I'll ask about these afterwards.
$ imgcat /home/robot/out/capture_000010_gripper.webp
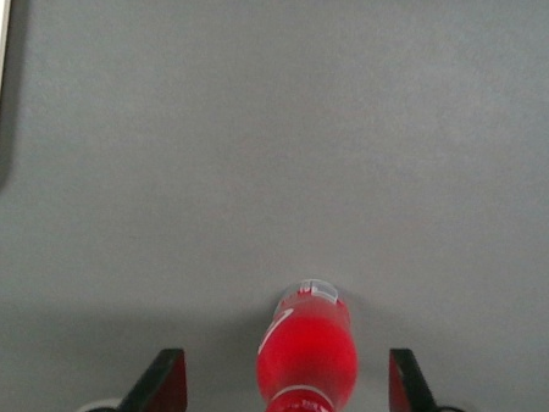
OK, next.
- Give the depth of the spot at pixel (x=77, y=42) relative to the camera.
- about 35.1 centimeters
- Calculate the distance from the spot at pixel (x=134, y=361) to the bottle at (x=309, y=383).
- about 20.2 centimeters
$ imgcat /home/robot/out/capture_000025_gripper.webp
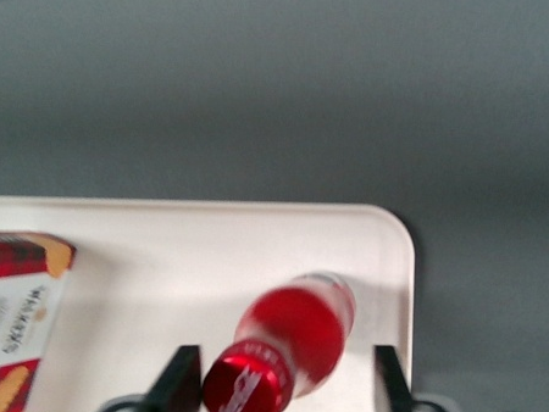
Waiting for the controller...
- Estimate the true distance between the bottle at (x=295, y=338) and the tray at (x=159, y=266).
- about 20.8 centimeters
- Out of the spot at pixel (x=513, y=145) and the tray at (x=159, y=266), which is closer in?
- the spot at pixel (x=513, y=145)
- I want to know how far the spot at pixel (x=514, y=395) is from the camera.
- about 29.7 centimeters
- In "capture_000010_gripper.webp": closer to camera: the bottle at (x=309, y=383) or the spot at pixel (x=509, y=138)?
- the bottle at (x=309, y=383)
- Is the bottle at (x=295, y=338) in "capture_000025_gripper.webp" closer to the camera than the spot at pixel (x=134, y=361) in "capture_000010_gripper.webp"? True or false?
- true
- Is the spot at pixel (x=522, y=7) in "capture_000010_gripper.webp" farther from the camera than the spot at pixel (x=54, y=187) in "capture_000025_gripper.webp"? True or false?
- false
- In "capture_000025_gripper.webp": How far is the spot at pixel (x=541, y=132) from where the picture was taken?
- about 30.6 centimeters
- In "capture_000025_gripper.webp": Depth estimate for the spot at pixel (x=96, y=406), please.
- about 36.5 centimeters
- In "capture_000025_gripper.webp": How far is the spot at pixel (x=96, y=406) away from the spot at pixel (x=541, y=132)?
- about 37.9 centimeters
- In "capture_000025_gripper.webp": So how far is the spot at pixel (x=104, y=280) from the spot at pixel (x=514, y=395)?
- about 30.6 centimeters
